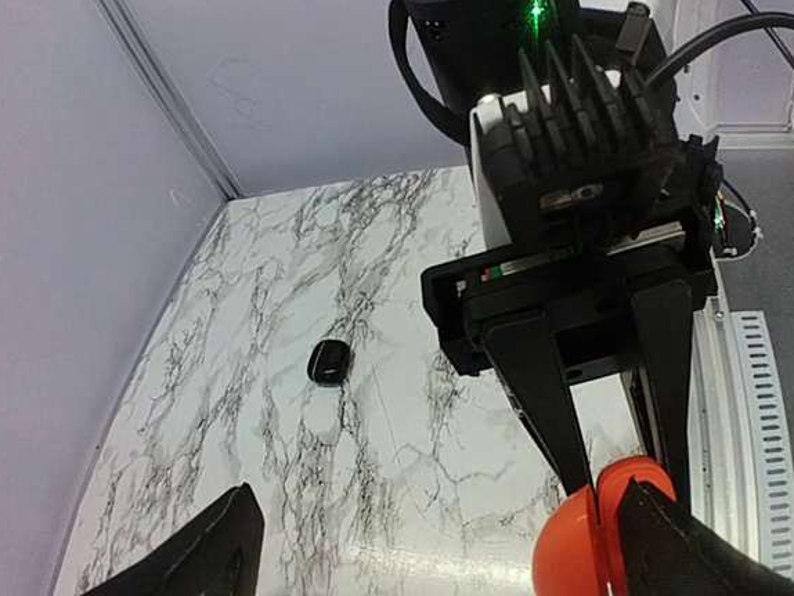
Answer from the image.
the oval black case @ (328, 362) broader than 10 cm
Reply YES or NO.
NO

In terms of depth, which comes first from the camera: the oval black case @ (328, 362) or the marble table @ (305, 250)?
oval black case

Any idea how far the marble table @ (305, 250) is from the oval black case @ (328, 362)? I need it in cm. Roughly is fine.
22

